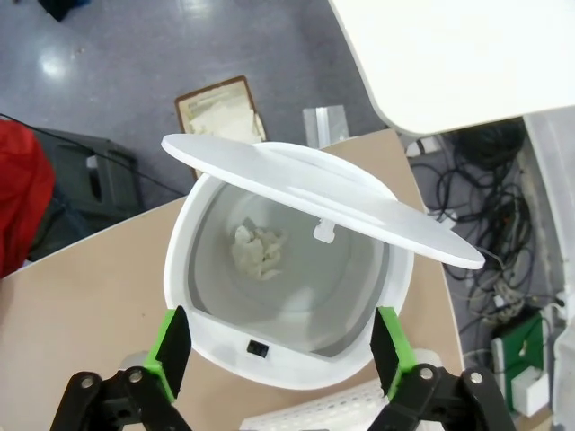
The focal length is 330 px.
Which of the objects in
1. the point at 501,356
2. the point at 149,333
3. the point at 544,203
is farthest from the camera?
the point at 544,203

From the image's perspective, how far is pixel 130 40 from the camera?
1.17 m

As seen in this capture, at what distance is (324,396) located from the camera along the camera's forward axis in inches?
11.97

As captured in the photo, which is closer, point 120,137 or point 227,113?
point 227,113

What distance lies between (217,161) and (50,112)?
5.329 feet

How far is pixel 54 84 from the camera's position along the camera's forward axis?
3.840 ft

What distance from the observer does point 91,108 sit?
1172 millimetres

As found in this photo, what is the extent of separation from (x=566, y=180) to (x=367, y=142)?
4.007 feet

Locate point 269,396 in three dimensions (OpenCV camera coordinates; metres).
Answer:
(-0.019, 0.180, 0.305)

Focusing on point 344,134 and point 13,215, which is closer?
point 13,215

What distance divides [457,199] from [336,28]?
0.86 meters

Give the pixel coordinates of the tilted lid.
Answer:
(359, 214)

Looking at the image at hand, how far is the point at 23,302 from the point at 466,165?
1387 mm

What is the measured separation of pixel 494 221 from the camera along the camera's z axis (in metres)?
1.15

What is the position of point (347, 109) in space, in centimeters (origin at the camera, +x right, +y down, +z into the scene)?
(22.6, -43.4, 117.7)

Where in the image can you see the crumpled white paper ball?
[259, 251]

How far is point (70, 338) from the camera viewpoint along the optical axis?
30.5 centimetres

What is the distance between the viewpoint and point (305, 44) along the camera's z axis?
1.18 m

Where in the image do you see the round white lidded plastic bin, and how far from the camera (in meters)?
[208, 278], 0.204 meters

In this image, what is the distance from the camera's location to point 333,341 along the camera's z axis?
0.19 metres
